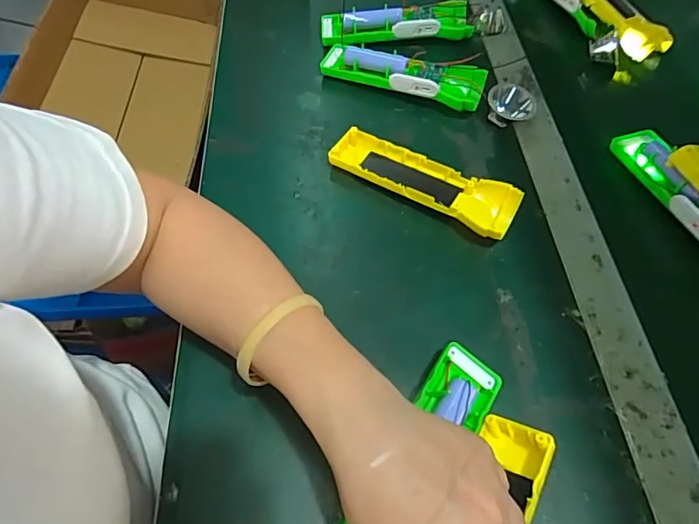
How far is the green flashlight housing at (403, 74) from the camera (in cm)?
49.8
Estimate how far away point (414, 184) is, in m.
0.41
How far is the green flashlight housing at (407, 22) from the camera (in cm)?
54.4
